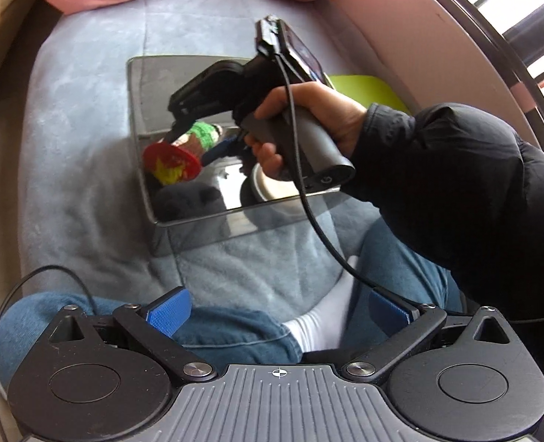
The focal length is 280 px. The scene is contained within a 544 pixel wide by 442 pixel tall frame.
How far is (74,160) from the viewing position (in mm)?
291

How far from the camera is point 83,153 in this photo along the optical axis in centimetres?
29.9

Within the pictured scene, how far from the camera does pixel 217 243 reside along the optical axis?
36.0cm

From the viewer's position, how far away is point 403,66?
2.184 ft

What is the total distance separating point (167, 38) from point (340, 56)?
485mm

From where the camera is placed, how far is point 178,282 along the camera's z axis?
0.32m

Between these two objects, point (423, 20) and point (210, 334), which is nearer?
point (210, 334)

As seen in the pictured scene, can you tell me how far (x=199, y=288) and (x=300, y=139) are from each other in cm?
22.7

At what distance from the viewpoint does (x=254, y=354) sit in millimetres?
276

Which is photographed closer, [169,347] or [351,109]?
[169,347]

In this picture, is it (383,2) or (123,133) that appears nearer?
(123,133)

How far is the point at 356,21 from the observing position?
0.73 m

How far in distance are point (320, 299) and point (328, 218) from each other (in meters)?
0.14

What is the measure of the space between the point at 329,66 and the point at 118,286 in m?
0.67

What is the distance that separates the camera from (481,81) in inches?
19.40

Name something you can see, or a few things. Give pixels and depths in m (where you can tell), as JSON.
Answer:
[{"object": "blue-grey blanket", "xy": [74, 185], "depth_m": 0.284}, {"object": "dark clear-walled tray", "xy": [156, 214]}, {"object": "lime-green lid", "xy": [367, 90], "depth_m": 0.577}, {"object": "white sock", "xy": [320, 327], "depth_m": 0.351}]

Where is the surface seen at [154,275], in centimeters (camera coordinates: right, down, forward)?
(-14.2, 6.5, 30.6)

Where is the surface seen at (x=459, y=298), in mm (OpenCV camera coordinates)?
(327, 135, 384)
